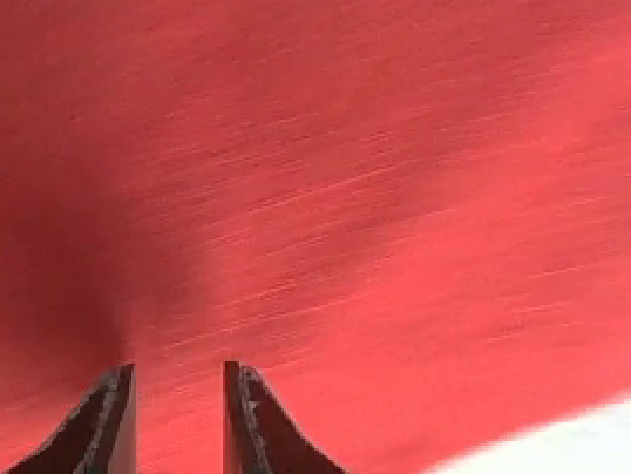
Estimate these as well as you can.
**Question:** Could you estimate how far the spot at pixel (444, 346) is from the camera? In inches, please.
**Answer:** 7.8 inches from the camera.

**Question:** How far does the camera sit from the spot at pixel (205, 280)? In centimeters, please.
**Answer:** That's 14.9 centimeters.

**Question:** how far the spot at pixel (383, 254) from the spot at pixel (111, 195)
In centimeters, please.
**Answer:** 5.9 centimeters or so.

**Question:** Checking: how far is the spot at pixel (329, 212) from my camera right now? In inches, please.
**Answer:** I'd estimate 6.1 inches.

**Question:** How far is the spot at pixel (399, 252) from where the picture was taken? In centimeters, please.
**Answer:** 17.2 centimeters, roughly.

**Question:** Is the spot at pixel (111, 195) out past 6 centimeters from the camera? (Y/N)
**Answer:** Y

